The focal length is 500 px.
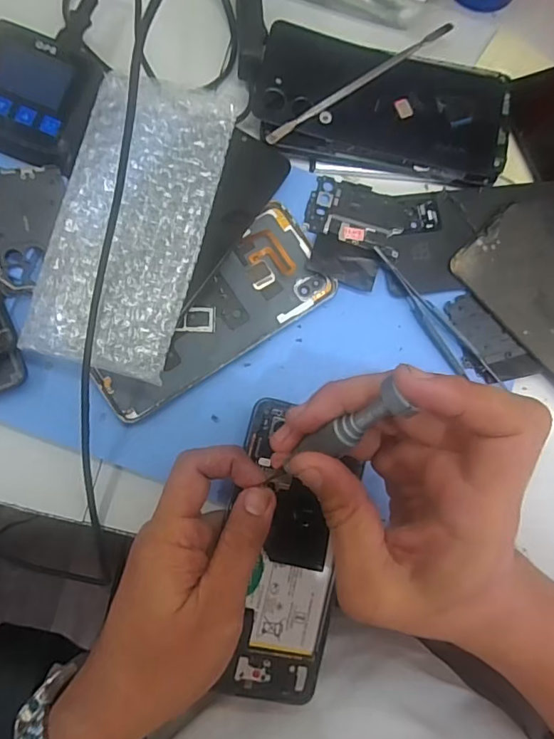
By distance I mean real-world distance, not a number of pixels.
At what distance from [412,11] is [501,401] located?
0.325 meters

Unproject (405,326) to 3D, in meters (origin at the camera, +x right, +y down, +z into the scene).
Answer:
(0.085, -0.028, 0.327)

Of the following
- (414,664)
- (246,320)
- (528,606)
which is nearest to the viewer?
(528,606)

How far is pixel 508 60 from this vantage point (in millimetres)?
370

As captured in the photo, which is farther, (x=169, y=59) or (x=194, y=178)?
(x=169, y=59)

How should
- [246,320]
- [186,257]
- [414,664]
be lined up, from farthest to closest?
[414,664]
[246,320]
[186,257]

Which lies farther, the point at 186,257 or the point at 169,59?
the point at 169,59

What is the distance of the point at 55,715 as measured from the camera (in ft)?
0.798

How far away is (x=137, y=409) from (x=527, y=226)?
0.931 ft

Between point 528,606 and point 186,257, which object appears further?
point 186,257

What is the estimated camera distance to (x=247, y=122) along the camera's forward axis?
1.128 feet

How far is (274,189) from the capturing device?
1.051 ft

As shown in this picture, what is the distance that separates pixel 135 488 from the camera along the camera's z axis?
30.5 centimetres

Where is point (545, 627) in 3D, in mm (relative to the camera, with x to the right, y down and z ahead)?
(125, 120, 231)

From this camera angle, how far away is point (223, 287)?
12.43 inches

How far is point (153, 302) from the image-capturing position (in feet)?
0.915

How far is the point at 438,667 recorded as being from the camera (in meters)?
0.347

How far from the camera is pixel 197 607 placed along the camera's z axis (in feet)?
0.768

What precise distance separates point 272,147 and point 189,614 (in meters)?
0.279

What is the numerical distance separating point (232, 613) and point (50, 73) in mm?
318

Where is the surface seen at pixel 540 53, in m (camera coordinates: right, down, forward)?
(0.199, -0.239, 0.376)

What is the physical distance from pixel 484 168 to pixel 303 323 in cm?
16.6

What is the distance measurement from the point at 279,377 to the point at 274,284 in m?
0.060
